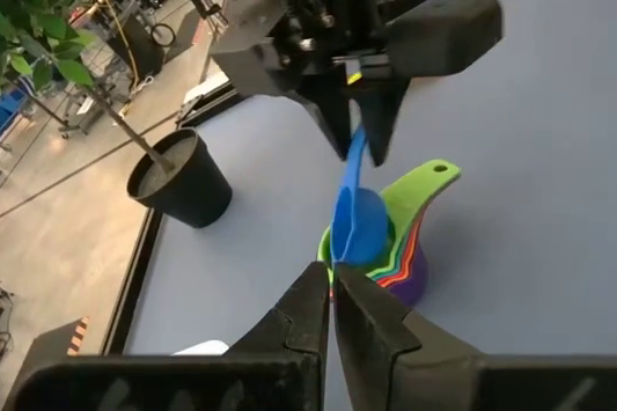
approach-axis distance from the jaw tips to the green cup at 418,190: 19 cm
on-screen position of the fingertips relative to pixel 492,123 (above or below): Below
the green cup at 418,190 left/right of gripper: Right
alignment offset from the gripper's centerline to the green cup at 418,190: 9 cm right and 3 cm down
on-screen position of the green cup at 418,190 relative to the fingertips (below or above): Above
